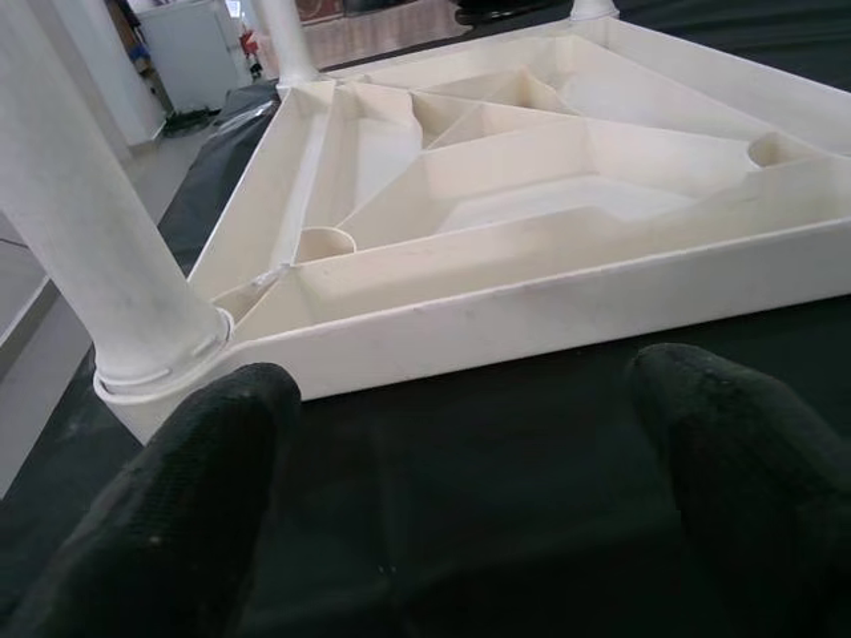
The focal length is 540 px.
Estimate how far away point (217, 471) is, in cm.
6.9
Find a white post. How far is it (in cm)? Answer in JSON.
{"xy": [69, 200], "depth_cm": 14.0}
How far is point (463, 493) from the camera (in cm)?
16.3
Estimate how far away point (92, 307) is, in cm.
15.5
